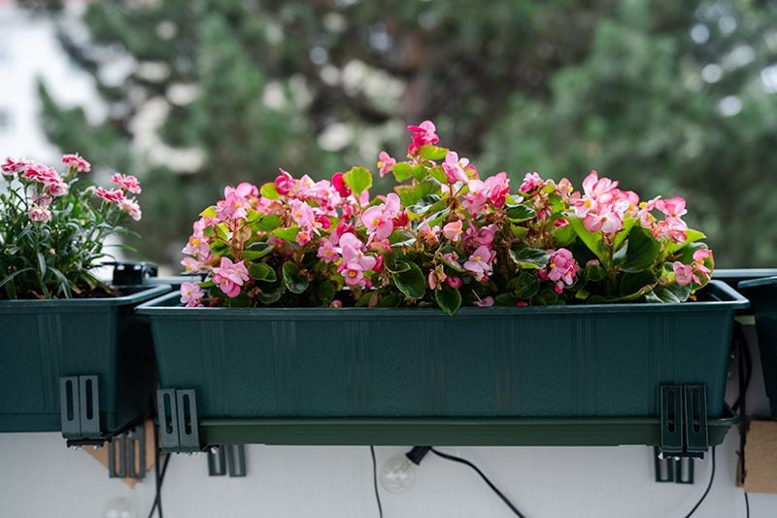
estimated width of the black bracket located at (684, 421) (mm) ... 42
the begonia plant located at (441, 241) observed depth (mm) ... 883
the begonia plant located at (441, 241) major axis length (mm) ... 512
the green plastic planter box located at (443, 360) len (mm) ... 548
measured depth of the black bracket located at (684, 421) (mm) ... 861
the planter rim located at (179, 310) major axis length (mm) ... 603
